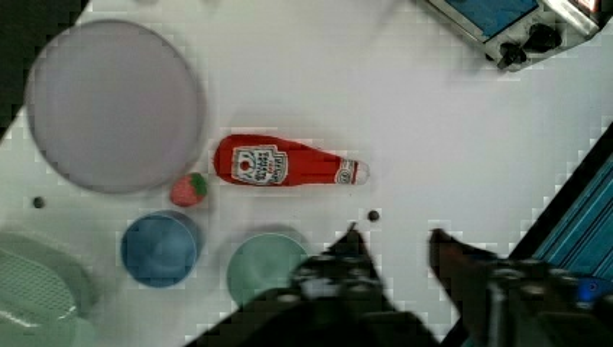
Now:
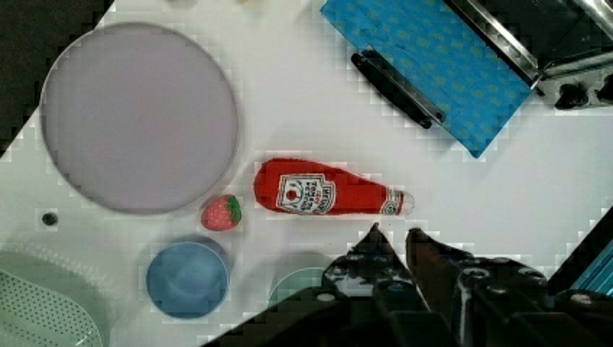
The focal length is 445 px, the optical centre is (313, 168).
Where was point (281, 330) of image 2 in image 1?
on the gripper
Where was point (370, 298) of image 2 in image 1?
on the gripper
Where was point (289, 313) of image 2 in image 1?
on the gripper
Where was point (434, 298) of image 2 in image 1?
on the gripper
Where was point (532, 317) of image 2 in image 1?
on the gripper
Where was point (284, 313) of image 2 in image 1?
on the gripper
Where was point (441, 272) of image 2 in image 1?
on the gripper
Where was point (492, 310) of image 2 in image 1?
on the gripper
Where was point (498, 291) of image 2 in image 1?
on the gripper
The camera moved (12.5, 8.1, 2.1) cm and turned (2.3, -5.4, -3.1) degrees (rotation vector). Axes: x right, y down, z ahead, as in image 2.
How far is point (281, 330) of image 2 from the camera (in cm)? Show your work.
Match in image 1: it moves with the camera, so can't triangulate
Depth by eye ≈ 9.0 cm
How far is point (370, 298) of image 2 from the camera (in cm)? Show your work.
Match in image 1: it moves with the camera, so can't triangulate
Depth by eye ≈ 11.0 cm
